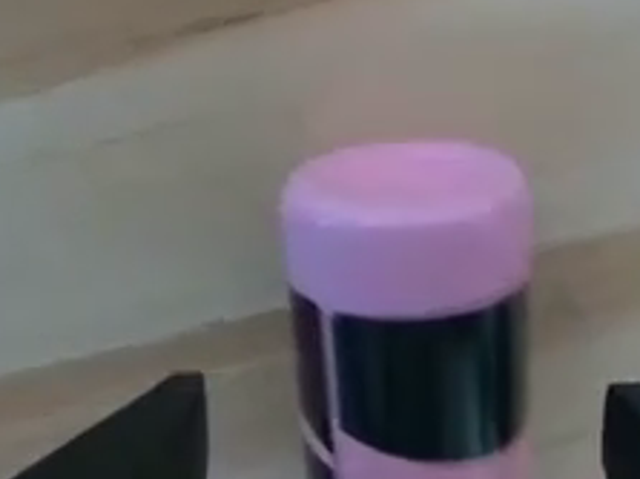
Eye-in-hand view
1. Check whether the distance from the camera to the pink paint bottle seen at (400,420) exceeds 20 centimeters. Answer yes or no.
no
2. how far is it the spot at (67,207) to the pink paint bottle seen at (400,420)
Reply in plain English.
Around 6.2 centimeters.
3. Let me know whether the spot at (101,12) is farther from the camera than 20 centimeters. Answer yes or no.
no
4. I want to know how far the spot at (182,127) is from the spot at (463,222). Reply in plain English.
About 4.8 centimeters apart.
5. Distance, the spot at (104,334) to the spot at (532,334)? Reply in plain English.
Estimated: 7.1 centimeters.
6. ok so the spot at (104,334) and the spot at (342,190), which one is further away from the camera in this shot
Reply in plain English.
The spot at (104,334) is deeper.
